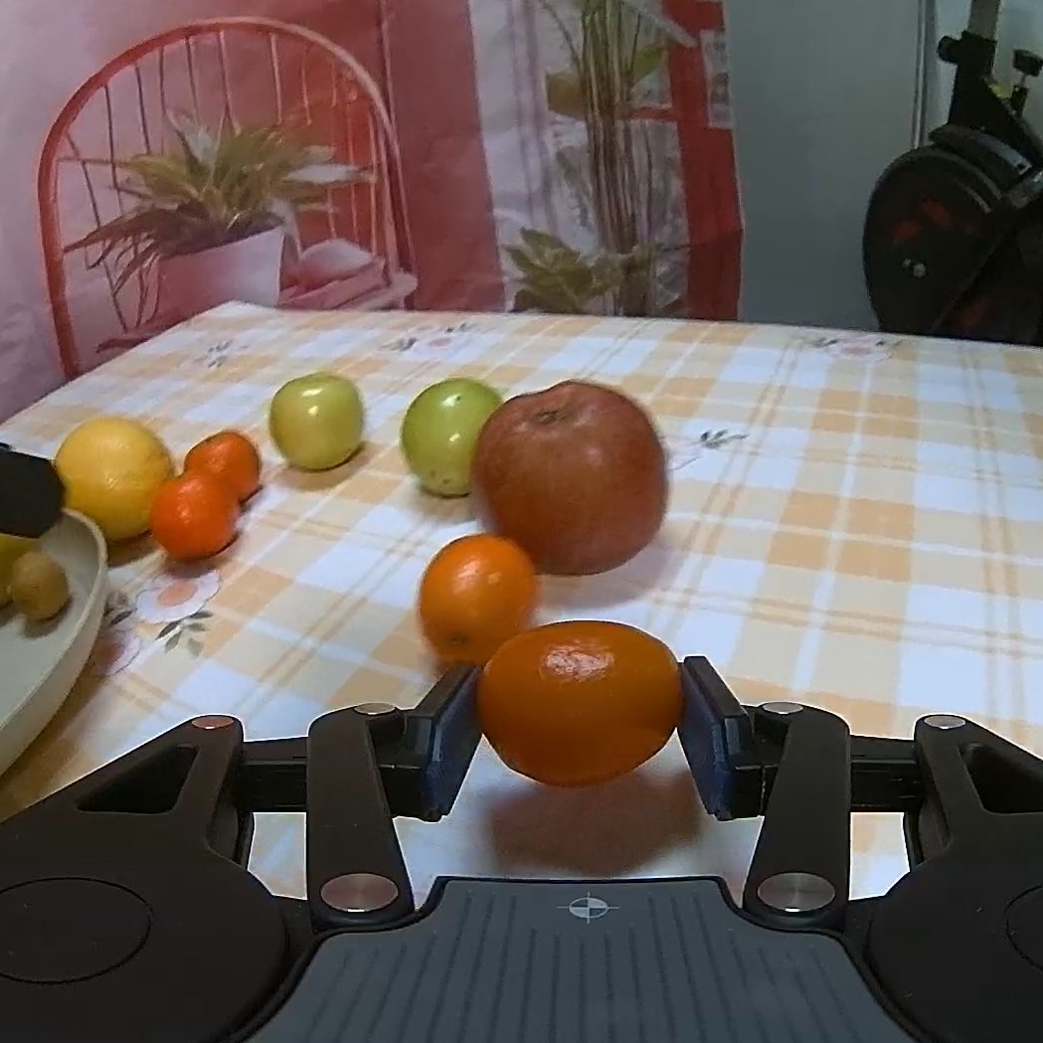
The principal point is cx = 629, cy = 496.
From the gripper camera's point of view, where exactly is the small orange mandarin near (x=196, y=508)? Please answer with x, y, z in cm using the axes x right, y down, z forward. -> [-15.3, 0.3, 27.0]
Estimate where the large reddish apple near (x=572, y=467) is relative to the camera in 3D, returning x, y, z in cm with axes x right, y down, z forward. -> [-0.2, -1.0, 22.3]
